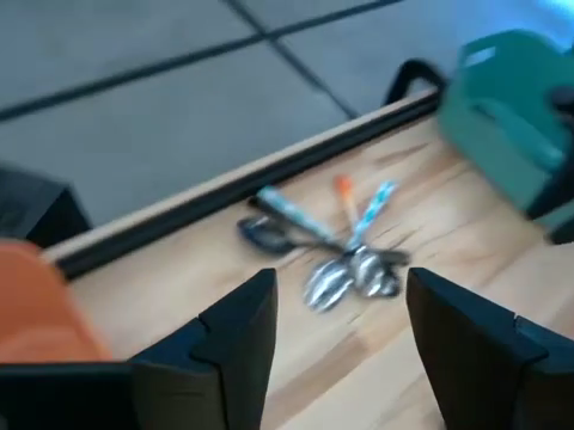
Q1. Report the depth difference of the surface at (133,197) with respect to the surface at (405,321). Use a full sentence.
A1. The additional distance from the camera to the surface at (133,197), beyond the surface at (405,321), is 106 centimetres.

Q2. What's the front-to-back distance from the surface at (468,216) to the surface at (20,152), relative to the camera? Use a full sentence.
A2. The surface at (20,152) is more remote from the camera than the surface at (468,216) by 103 centimetres.

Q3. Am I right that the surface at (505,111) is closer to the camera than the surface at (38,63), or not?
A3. yes

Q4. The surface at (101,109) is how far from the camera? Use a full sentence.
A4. In this image, the depth of the surface at (101,109) is roughly 170 centimetres.

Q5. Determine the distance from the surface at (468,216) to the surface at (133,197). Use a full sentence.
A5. Taking depth into account, the surface at (468,216) and the surface at (133,197) are 126 centimetres apart.

